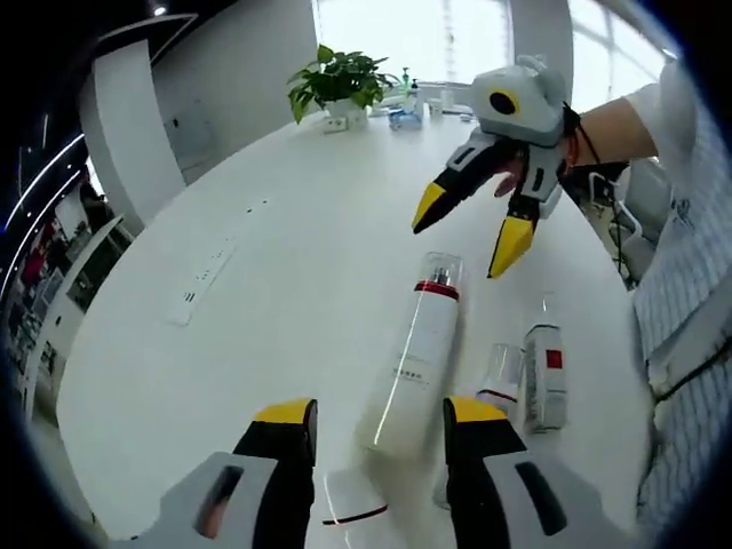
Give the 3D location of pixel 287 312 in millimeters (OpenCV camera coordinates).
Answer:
(-90, 24, 234)

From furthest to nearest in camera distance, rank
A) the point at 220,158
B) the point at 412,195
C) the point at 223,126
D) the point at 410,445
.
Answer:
the point at 220,158, the point at 223,126, the point at 412,195, the point at 410,445

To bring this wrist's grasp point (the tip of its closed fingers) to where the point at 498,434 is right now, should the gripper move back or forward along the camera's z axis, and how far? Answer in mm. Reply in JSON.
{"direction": "back", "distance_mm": 58}

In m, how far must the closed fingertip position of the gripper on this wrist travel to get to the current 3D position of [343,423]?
0.066

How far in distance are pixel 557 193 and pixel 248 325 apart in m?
0.315

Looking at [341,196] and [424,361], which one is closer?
[424,361]

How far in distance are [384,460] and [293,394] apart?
0.297 ft

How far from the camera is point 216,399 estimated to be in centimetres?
17.3

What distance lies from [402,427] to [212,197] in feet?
2.230

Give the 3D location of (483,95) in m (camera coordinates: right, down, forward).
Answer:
(0.092, -0.167, 0.142)

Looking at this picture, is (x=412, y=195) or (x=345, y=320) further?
(x=412, y=195)

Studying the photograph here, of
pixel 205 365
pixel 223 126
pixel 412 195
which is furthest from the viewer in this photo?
pixel 223 126

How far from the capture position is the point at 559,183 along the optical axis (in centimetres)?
14.2

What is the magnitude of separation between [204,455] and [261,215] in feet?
1.213

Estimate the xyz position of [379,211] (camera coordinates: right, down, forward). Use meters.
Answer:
(0.004, -0.113, 0.337)

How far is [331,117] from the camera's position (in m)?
0.732

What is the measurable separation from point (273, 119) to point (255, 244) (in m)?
2.362

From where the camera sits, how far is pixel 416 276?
0.820 ft

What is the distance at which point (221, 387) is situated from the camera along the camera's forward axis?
7.17 inches

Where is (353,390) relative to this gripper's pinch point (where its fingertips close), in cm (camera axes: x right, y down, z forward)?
(-1.5, 2.9, 5.4)

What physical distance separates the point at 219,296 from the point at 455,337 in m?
0.275

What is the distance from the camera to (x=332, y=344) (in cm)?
20.6

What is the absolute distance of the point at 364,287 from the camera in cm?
24.5

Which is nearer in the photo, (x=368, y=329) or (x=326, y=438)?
(x=326, y=438)

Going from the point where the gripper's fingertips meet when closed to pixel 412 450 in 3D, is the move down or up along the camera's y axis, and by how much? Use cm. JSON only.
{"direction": "down", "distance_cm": 4.3}

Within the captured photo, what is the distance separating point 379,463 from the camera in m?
0.139

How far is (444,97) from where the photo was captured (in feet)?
3.682
